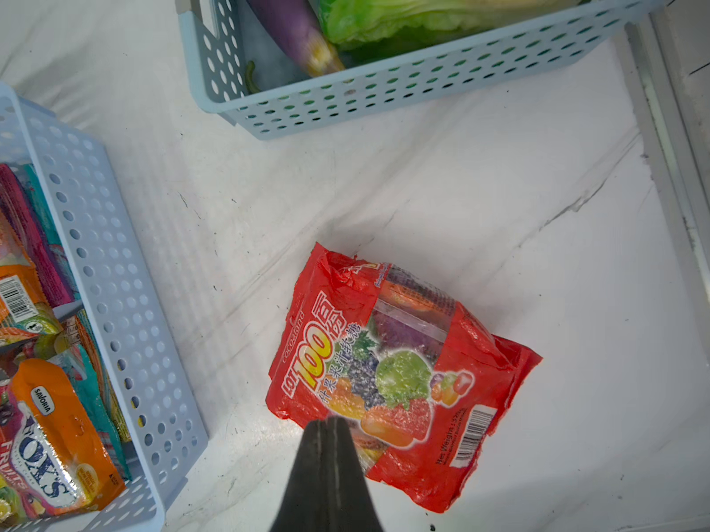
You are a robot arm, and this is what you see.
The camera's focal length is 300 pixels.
which one is more distant the surface at (482, 486) or the surface at (411, 409)
[A] the surface at (482, 486)
[B] the surface at (411, 409)
=> [A] the surface at (482, 486)
Please tell me the depth of the surface at (77, 310) as seen from the camera.
[A] 28.0 cm
[B] 53.6 cm
=> [A] 28.0 cm
the depth at the surface at (228, 502)?
[A] 11.2 cm
[B] 28.5 cm
[C] 17.9 cm
=> [B] 28.5 cm
